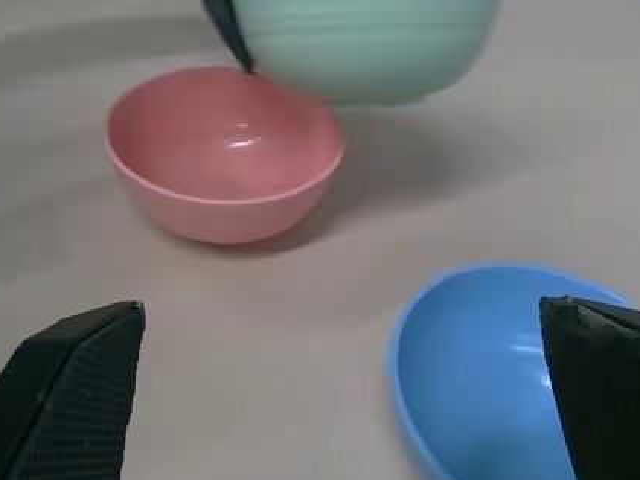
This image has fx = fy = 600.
As the crow flies, the surface at (243, 63) to the surface at (41, 305) is 16.8 centimetres.
The surface at (41, 305) has a depth from the camera of 28.7 centimetres.
Looking at the surface at (293, 159) and the surface at (268, 22), the camera sits closer to the surface at (268, 22).
Along the camera's viewing axis, the surface at (243, 58) is 33.5 centimetres out.
